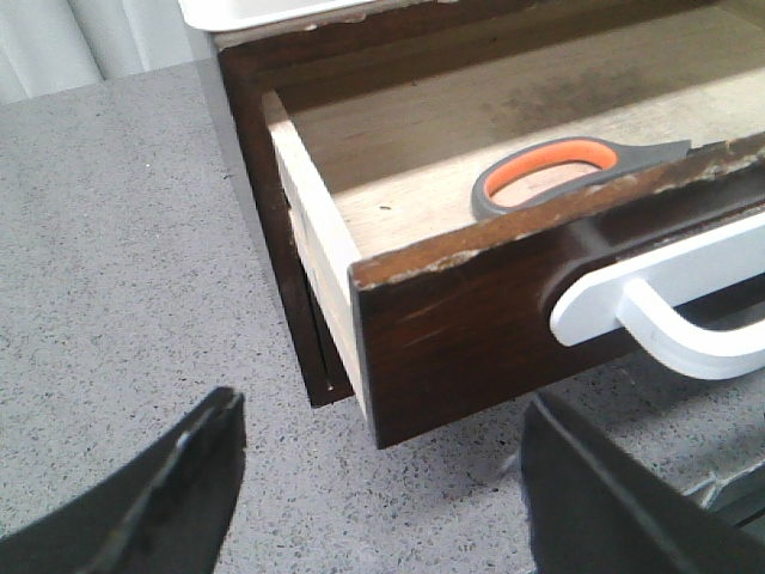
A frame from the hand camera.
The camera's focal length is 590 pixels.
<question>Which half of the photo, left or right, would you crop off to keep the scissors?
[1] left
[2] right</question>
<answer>1</answer>
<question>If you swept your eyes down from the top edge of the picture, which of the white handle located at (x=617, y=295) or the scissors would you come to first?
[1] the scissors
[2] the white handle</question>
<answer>1</answer>
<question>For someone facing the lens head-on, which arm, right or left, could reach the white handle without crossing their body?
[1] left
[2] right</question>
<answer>1</answer>
